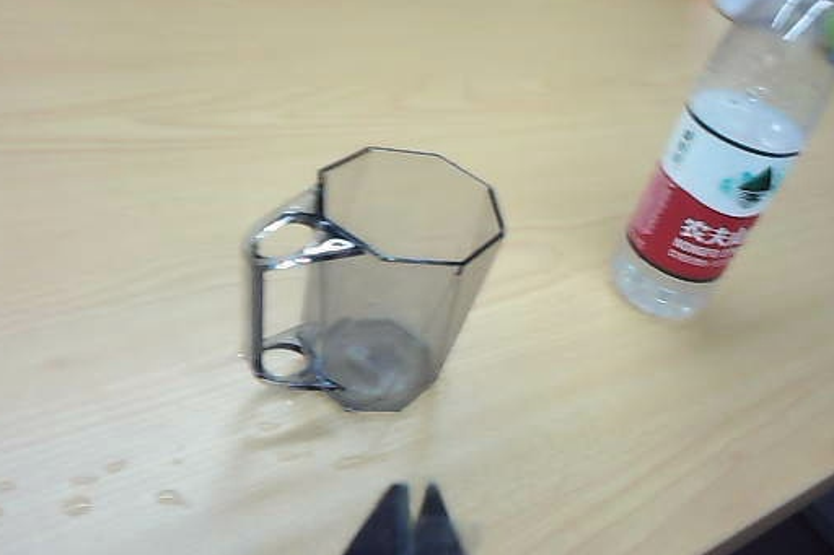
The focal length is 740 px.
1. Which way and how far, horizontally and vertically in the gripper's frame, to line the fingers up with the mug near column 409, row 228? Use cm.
Move 3.0 cm to the left and 9.7 cm down.
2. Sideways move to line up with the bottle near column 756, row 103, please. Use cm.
14.5 cm to the right, approximately.
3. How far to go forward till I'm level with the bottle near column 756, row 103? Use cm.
29.9 cm.
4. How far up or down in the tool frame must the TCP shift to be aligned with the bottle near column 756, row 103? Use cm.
It's 5.4 cm down.
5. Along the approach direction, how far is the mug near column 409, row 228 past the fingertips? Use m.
I'd say 0.243 m.
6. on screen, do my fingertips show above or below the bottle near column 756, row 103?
In the 2D image, the fingertips are below the bottle near column 756, row 103.
